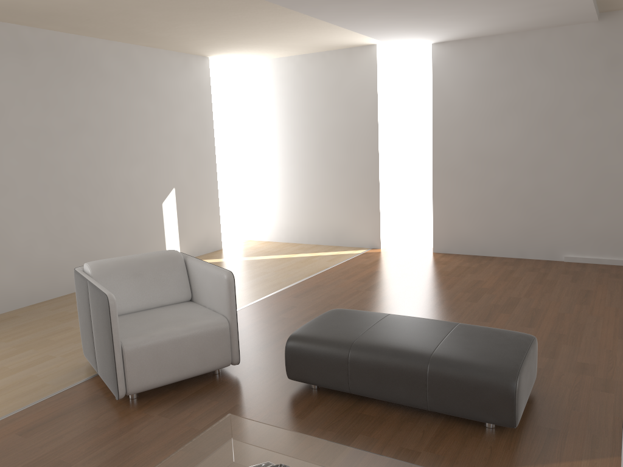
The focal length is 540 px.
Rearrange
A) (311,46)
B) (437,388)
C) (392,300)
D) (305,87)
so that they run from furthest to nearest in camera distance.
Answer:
(305,87), (311,46), (392,300), (437,388)

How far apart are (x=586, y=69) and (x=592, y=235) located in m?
1.75

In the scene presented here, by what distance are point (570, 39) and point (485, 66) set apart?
2.88ft

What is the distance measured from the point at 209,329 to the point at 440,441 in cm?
146

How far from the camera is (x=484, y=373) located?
8.38 feet

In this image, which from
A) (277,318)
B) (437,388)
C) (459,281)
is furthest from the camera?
(459,281)

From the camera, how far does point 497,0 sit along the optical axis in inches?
175

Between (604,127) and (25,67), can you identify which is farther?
(604,127)

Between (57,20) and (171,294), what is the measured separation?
2.92 metres

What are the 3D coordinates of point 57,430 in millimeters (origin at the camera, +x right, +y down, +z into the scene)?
(-1321, 1024, 2806)

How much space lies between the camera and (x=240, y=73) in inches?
307

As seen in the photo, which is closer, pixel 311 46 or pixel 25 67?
pixel 25 67

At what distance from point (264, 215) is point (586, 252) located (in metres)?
4.27

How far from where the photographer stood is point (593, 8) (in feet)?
16.0

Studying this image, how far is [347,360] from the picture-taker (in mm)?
2899

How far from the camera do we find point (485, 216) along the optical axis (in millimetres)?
6361

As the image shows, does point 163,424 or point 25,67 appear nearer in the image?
point 163,424

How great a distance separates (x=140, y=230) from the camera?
20.6 ft

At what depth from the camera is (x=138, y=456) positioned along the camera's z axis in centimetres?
254

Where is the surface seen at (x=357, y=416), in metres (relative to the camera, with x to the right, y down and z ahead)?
(0.24, 0.96, 2.81)

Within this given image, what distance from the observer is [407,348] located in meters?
2.81

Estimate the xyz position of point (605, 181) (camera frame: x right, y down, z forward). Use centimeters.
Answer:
(309, -55, 568)

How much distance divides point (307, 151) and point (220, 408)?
16.2 feet
